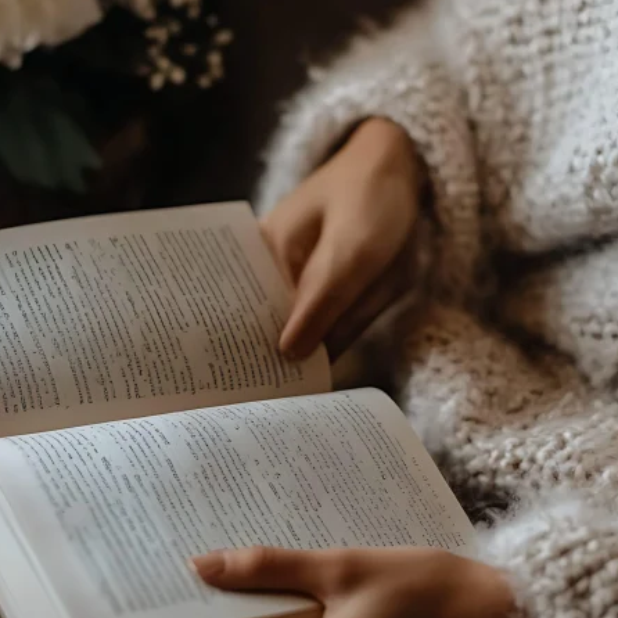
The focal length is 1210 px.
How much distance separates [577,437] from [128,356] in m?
0.27

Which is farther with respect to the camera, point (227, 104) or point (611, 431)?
point (227, 104)

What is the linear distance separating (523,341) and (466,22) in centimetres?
23

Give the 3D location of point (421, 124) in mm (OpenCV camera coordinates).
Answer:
(77, -127, 821)

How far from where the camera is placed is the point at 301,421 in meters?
0.68

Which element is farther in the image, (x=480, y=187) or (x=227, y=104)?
(x=227, y=104)

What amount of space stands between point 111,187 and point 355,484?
1.46 feet

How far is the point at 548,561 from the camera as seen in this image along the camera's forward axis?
1.91ft

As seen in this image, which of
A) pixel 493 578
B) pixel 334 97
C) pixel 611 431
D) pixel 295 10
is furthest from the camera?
pixel 295 10

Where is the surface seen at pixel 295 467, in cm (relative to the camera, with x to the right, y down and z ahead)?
(-1, 8, 65)

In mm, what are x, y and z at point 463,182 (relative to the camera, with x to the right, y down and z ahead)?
(105, -86, 818)

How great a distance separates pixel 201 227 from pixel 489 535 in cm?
28

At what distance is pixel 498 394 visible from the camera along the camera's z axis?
30.1 inches

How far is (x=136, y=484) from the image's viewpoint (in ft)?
1.96

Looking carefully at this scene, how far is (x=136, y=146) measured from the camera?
3.32 ft

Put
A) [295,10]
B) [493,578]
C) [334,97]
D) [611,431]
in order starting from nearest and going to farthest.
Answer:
[493,578], [611,431], [334,97], [295,10]

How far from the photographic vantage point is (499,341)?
2.67 feet

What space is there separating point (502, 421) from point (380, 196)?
17 centimetres

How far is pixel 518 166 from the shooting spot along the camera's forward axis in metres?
0.82

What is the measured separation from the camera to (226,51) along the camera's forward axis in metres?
1.13

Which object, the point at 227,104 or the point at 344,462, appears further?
the point at 227,104

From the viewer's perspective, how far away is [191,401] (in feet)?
2.39

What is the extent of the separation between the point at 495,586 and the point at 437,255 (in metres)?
0.31
